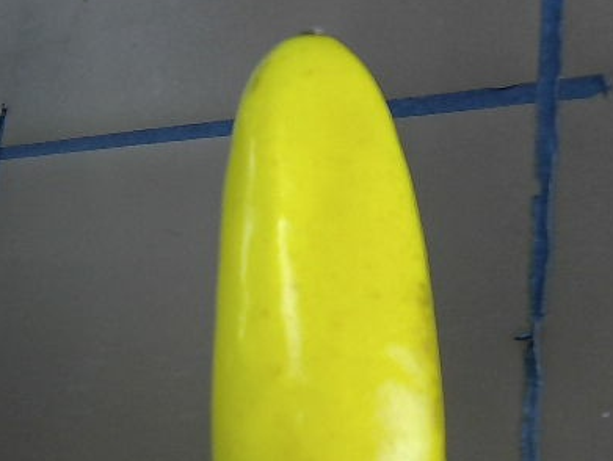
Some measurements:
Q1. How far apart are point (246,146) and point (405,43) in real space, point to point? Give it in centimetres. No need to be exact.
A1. approximately 26 centimetres

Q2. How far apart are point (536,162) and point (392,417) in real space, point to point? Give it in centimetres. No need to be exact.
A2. approximately 25 centimetres

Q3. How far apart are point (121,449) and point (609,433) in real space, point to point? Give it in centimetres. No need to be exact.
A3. approximately 27 centimetres

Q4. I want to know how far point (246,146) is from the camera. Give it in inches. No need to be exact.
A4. approximately 6 inches

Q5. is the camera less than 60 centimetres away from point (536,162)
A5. yes

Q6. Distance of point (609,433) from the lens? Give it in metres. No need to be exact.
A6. approximately 0.30 metres

